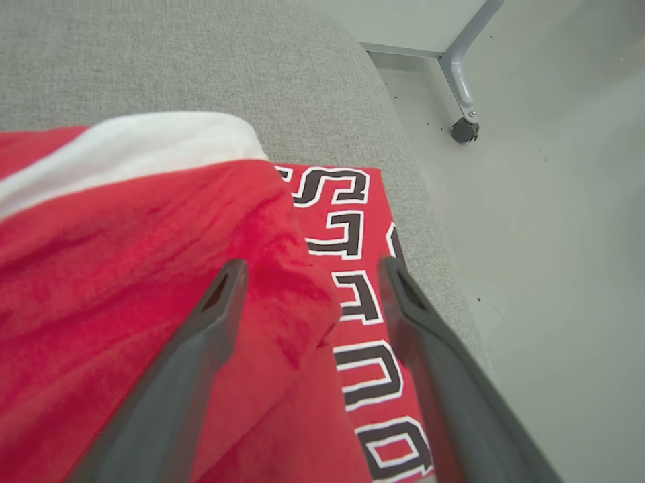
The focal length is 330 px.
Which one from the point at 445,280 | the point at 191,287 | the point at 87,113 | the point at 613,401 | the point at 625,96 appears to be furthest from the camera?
the point at 625,96

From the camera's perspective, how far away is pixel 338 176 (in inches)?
6.96

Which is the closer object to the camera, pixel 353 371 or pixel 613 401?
pixel 353 371

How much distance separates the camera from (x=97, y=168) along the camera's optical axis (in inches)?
4.64

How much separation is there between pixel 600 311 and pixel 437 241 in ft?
2.750

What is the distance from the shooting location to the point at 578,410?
691mm

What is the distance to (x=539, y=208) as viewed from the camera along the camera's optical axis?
0.868 m

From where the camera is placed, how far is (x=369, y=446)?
135 mm

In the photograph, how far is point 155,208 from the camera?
0.393 ft

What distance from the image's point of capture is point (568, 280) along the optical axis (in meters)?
0.813

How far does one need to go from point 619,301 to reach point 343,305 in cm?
101.9

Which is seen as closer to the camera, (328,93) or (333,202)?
(333,202)

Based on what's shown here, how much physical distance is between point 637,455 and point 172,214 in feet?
3.405

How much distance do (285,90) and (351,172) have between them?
7.9 cm

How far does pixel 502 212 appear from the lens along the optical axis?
0.817m

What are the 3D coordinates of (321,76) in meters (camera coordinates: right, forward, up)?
(-0.001, 0.236, 0.118)

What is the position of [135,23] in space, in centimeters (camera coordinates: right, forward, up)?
(-11.0, 18.4, 12.9)

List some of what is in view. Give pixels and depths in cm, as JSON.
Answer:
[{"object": "floor", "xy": [575, 268], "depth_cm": 83.6}]
